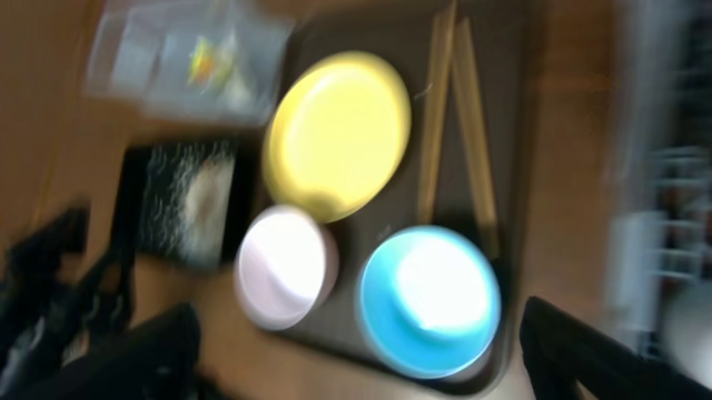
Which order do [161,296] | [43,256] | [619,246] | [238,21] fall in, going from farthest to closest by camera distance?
[161,296] → [238,21] → [43,256] → [619,246]

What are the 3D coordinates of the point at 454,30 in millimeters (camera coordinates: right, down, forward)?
(105, -173, 370)

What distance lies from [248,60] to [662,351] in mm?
516

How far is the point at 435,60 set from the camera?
0.38 m

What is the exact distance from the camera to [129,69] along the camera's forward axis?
0.60 metres

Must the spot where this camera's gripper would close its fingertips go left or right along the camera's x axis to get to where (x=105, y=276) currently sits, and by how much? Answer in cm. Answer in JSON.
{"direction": "left", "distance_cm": 22.7}

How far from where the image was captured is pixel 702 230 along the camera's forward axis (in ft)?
0.81

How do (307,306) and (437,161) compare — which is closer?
(437,161)

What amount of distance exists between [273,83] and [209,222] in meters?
0.21

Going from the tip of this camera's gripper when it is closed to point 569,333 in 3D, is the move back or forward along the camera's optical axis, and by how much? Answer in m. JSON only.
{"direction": "back", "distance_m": 0.020}

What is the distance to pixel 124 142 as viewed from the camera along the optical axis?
26.33 inches

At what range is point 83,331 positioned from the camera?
1.057 ft

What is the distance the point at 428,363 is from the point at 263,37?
0.44m

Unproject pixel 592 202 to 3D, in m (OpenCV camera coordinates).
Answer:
(0.196, 0.004, 0.292)

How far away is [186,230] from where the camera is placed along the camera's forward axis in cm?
53.8

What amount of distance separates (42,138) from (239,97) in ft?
2.06

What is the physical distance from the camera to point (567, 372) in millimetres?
69

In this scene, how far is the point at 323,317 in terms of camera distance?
1.317 ft

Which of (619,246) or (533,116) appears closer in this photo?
(619,246)

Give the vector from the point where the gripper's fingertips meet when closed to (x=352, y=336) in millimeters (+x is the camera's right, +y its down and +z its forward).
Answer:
(0, 111, 286)

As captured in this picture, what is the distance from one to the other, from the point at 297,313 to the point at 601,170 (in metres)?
0.32

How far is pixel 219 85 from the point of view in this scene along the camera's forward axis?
50.8cm

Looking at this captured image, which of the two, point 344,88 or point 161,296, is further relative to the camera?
point 161,296

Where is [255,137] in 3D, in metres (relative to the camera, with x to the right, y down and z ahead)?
(-0.134, -0.084, 0.495)

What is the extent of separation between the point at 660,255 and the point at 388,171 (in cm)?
23.3

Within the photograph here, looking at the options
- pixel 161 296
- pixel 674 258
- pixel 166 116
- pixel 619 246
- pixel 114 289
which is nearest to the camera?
pixel 674 258

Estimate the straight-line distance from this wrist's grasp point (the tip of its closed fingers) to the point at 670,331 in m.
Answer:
0.26
